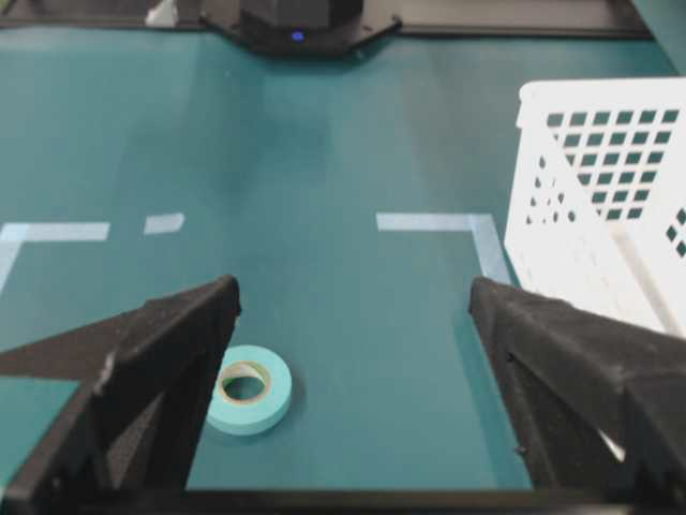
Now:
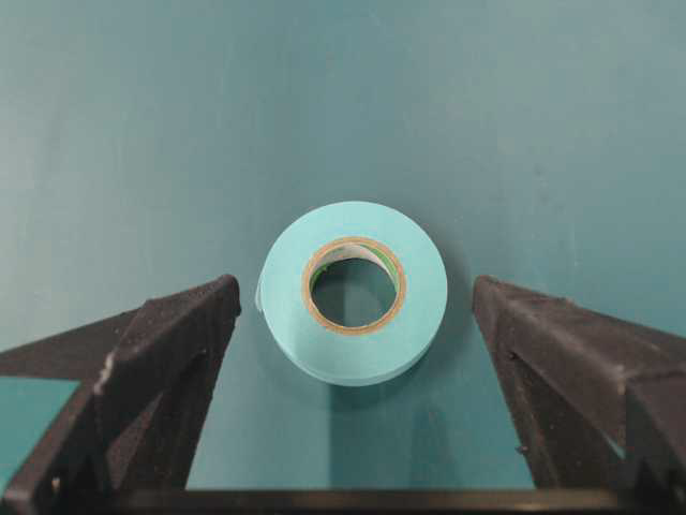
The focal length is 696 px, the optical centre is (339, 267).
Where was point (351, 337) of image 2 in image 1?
[243, 405]
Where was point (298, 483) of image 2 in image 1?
[213, 481]
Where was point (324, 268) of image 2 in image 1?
[230, 380]
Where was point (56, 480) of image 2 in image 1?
on the gripper
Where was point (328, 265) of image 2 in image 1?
[232, 379]
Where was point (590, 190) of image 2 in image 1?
[368, 343]
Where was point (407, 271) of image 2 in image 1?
[272, 376]
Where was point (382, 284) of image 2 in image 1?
[260, 388]
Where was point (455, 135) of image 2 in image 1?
[300, 319]
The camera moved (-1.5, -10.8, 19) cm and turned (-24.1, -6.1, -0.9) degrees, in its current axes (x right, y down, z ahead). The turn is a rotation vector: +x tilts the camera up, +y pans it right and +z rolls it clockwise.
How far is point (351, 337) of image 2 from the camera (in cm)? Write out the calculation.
Same point in image 1: (243, 405)
Lens distortion: small
Corrected for the turn = (243, 405) rotated by (24.1, 6.1, 0.9) degrees = (319, 107)
Parallax in y = 107 - 337 = -230 px
Pixels from centre = 107 - 267 = -160 px
Depth = (focal length * move down - pixels from centre * move ahead) / parallax = (696 * (-10.8) - (-160) * 19) / (-230) = (-7516.8 - (-3040)) / (-230) = -4476.8 / (-230) = 19.5 cm
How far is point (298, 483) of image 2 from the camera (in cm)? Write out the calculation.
Same point in image 1: (213, 481)
Lens distortion: small
Corrected for the turn = (213, 481) rotated by (24.1, 6.1, 0.9) degrees = (292, 179)
Parallax in y = 179 - 483 = -304 px
Pixels from centre = 179 - 267 = -88 px
Depth = (focal length * move down - pixels from centre * move ahead) / parallax = (696 * (-10.8) - (-88) * 19) / (-304) = (-7516.8 - (-1672)) / (-304) = -5844.8 / (-304) = 19.2 cm
